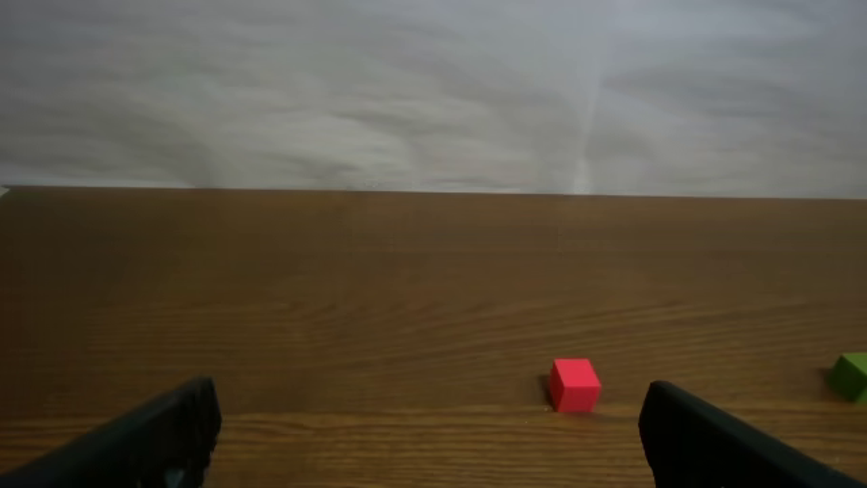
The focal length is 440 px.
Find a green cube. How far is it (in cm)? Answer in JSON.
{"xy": [841, 381], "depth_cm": 33.7}
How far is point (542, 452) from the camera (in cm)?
28.2
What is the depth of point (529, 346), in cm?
37.0
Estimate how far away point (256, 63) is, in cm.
55.9
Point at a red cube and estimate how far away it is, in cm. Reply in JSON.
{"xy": [576, 387], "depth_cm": 30.1}
